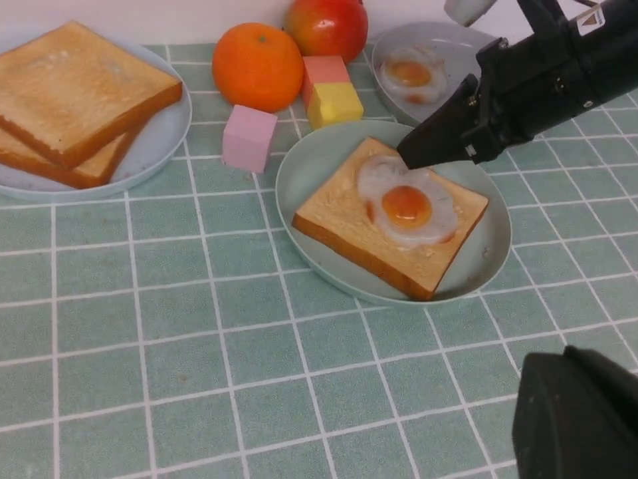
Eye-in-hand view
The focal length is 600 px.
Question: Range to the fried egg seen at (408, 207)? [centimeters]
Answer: 44.6 centimeters.

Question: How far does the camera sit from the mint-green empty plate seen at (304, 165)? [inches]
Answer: 19.8 inches.

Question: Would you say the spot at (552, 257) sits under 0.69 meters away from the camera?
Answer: Yes.

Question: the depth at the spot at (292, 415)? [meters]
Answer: 0.367 meters.

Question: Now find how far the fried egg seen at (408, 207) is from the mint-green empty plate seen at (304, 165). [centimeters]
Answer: 10.4 centimeters.

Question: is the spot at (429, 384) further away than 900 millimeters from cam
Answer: No.

